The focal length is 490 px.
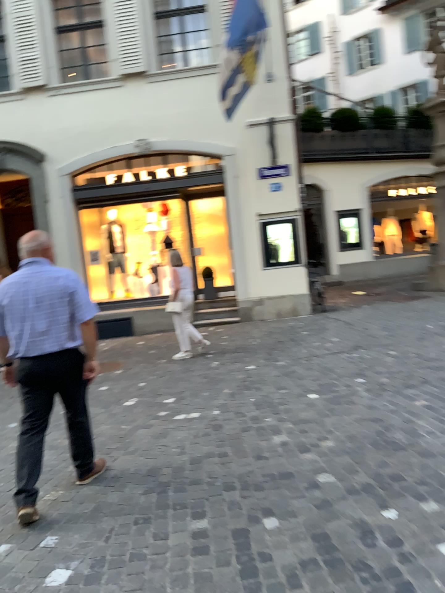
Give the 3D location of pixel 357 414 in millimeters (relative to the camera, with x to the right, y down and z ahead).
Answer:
(1042, 959, 3793)

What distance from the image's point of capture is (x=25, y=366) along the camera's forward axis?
289cm

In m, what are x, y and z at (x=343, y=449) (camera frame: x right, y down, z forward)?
(0.79, 1.03, 3.20)

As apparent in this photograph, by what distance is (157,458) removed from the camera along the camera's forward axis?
11.4ft

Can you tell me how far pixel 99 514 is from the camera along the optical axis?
2.80 metres

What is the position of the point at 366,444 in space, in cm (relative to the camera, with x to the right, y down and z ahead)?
(95, 101, 322)

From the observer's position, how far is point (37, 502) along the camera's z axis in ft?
9.91

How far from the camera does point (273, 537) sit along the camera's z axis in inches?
92.6

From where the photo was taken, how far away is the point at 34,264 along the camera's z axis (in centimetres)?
301

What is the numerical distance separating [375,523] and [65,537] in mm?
1595

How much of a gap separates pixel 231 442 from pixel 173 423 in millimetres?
768

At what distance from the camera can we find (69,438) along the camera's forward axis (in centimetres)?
322

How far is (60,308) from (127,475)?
122 centimetres

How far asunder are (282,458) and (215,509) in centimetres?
68

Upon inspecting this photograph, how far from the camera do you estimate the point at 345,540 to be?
226 centimetres

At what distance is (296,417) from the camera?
12.9 ft
